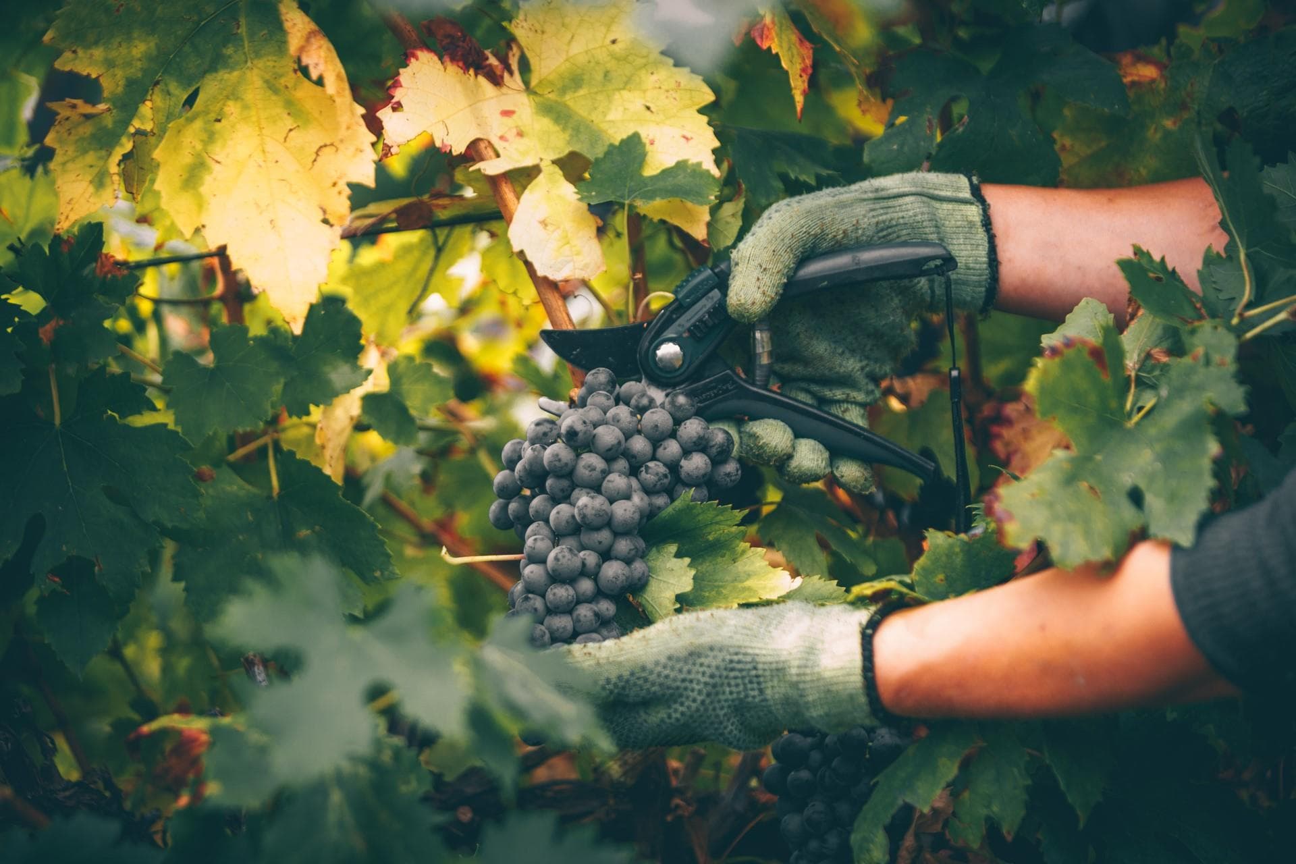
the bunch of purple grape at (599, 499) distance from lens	58 centimetres
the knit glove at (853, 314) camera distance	70 centimetres
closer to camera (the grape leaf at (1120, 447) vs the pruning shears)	the grape leaf
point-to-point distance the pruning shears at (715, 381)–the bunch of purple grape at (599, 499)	10 centimetres
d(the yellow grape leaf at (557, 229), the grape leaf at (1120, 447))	28 centimetres
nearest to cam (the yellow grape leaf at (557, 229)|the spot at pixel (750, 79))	the yellow grape leaf at (557, 229)
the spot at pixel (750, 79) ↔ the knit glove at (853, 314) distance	19 centimetres
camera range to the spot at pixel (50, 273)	62 centimetres
